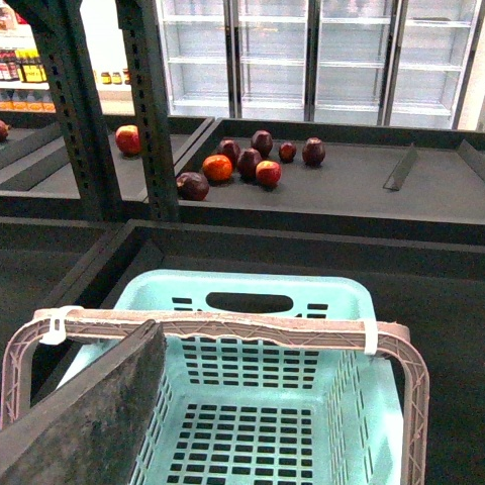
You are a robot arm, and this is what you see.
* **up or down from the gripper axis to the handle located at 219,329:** down
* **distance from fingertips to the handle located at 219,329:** 20 centimeters
